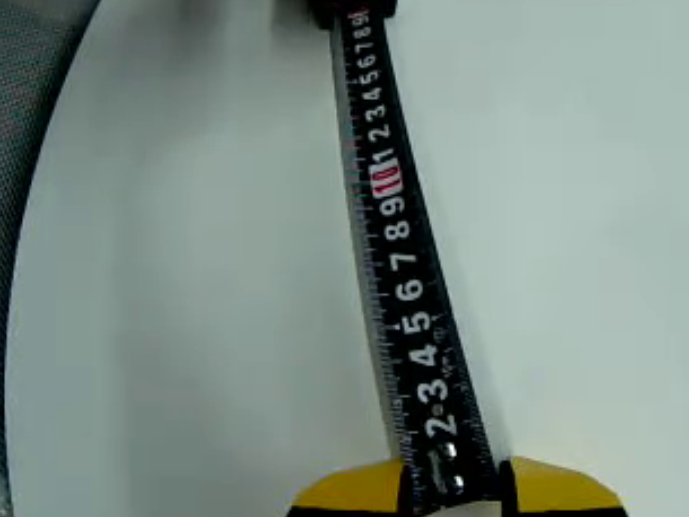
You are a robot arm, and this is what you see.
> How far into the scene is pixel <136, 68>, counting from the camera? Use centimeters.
23.5 cm
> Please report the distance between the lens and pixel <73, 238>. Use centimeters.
19.5 cm
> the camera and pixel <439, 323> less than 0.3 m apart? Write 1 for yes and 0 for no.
1
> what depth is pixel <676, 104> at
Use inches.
5.9 in
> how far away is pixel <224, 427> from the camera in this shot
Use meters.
0.145 m
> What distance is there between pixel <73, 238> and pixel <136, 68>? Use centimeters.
10.2 cm
